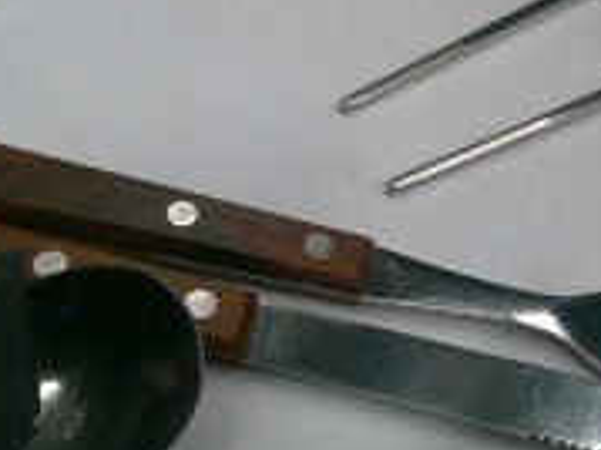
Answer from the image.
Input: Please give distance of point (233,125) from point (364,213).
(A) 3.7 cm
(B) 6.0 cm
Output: (A) 3.7 cm
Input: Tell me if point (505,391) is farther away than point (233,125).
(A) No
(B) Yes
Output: (A) No
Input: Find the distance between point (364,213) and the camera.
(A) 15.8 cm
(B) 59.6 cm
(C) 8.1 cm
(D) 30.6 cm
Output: (A) 15.8 cm
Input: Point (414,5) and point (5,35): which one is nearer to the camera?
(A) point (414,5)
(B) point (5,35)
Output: (B) point (5,35)
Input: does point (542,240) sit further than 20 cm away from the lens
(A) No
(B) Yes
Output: (A) No
